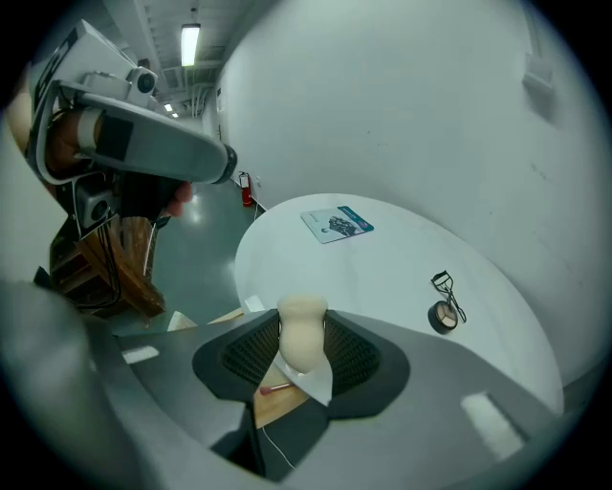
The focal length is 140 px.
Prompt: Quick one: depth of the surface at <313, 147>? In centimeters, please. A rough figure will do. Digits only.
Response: 71

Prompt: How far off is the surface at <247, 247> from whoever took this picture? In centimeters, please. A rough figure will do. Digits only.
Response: 25

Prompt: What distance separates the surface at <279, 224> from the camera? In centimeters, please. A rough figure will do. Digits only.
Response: 31

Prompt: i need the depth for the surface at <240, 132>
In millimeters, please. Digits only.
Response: 1479

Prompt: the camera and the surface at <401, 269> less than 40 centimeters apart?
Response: Yes

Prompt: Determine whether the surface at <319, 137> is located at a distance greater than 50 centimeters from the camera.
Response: Yes

